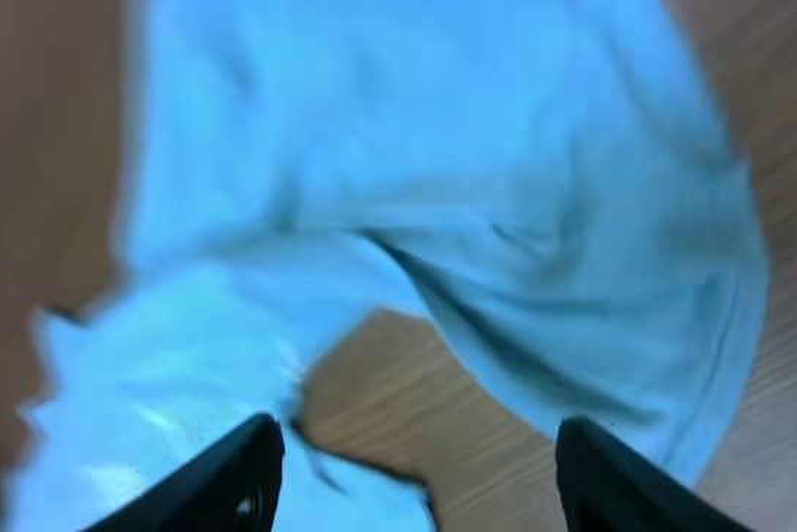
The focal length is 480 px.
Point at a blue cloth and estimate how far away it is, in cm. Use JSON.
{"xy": [453, 161], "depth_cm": 21.2}
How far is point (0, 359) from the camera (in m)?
0.368
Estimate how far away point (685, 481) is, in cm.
21.4
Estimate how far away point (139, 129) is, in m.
0.266
